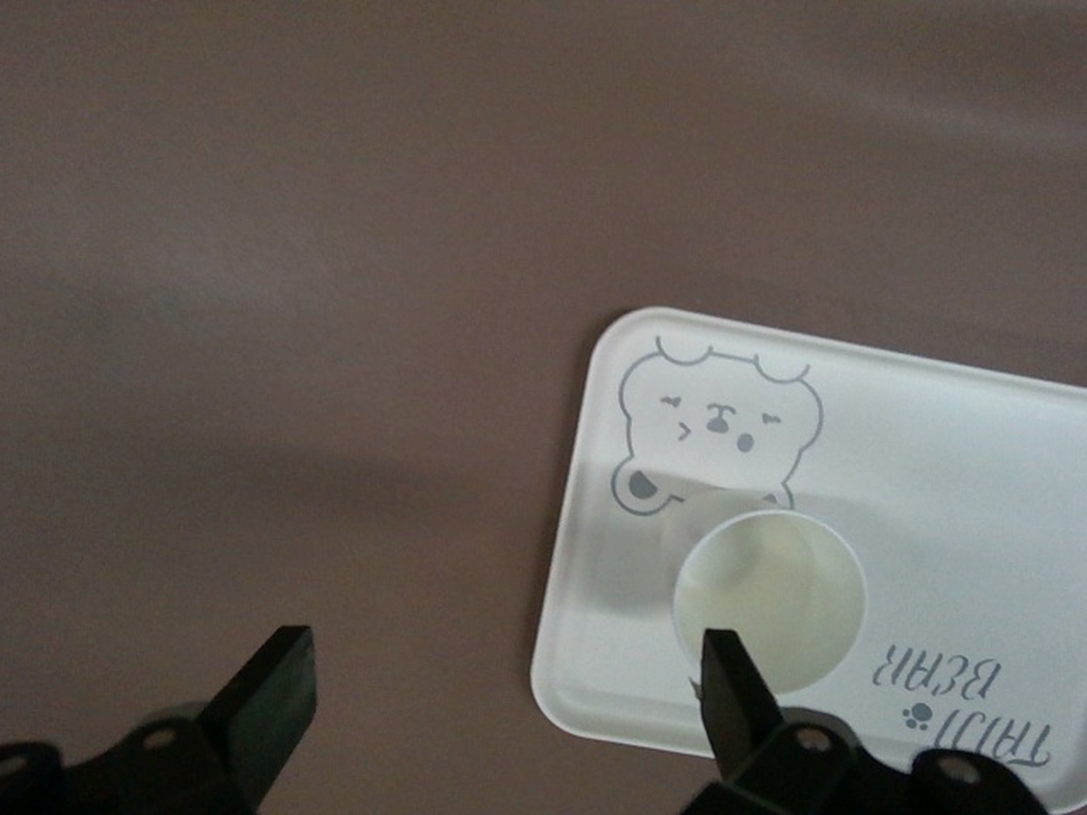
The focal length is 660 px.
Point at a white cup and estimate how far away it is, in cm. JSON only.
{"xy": [760, 569], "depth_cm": 33.0}
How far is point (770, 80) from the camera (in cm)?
31.9
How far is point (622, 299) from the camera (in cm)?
32.8
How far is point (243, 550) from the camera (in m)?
0.339
